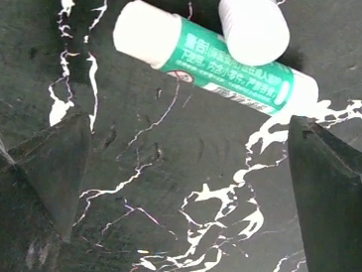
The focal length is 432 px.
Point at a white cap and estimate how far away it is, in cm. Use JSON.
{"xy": [254, 23], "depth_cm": 13.3}
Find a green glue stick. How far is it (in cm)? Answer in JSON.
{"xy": [215, 63], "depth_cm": 14.5}
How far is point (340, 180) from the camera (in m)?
0.09
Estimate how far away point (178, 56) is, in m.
0.14
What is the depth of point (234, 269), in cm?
27.3
